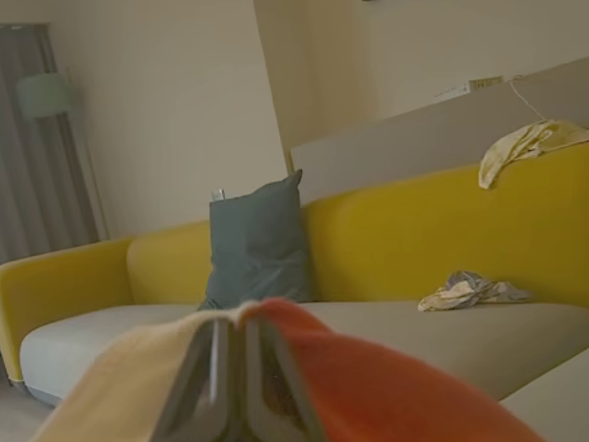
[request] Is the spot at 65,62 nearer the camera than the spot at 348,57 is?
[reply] no
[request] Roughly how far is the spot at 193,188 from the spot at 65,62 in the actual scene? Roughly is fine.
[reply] 1.4 meters
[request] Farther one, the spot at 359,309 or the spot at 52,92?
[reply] the spot at 52,92
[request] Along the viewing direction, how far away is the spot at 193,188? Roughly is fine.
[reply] 3.0 meters
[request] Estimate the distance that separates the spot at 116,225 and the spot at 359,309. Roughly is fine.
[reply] 2.4 meters
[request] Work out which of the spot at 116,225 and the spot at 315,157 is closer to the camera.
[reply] the spot at 315,157
